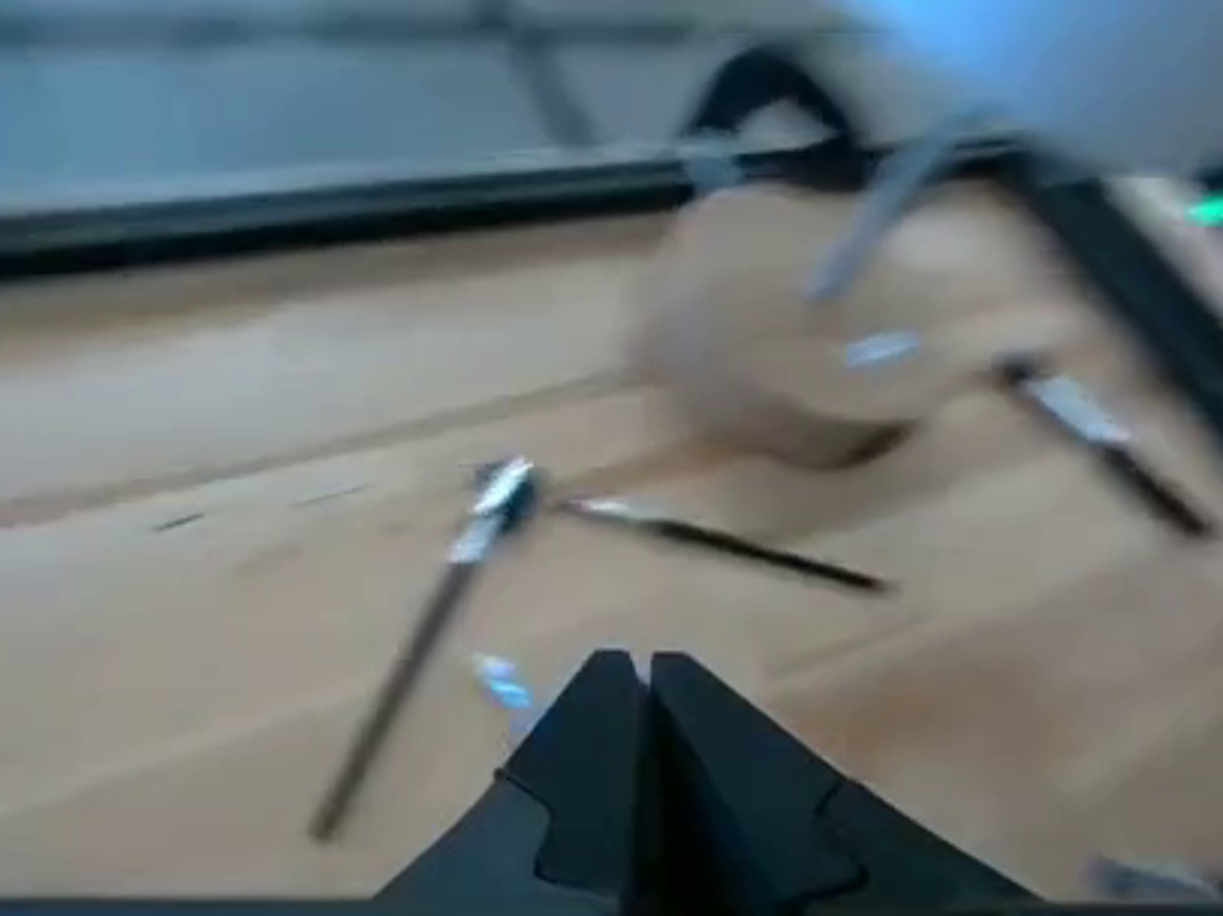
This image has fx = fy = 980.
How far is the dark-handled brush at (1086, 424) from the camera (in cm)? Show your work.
Actual span ≈ 13.6 cm
Opposite edges: (1007, 356), (1213, 532)
Span in pixels = sqrt((1213 - 1007)^2 + (532 - 356)^2) = 271 px
Distance = focal length * actual span / span in pixels = 980 * 13.6 / 271 = 49.2 cm
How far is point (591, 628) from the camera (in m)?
0.348
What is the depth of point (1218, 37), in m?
0.256
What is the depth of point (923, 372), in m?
0.433
